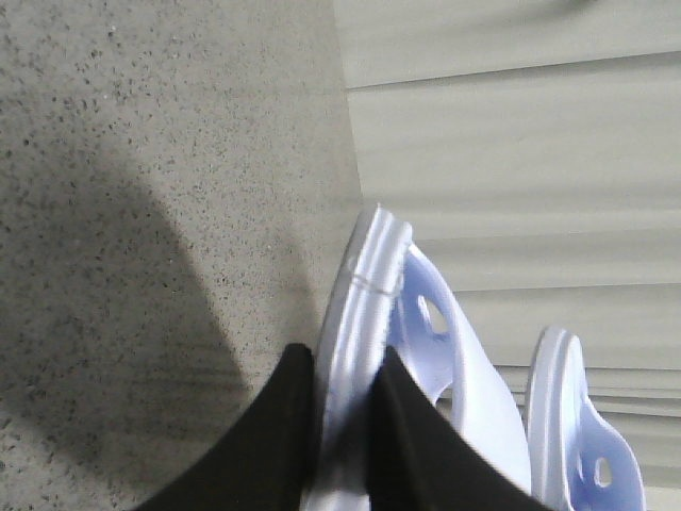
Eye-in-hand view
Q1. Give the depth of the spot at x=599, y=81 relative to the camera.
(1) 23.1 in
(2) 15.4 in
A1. 1

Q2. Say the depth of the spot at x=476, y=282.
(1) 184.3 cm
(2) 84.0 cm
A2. 2

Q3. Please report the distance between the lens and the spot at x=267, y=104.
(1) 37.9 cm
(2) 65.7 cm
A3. 1

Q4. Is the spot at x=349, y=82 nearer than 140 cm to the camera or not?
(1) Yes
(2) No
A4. 1

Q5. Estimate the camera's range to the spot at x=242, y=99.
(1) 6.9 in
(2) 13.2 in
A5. 2

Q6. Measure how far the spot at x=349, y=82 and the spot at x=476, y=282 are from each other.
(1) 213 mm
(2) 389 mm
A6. 2

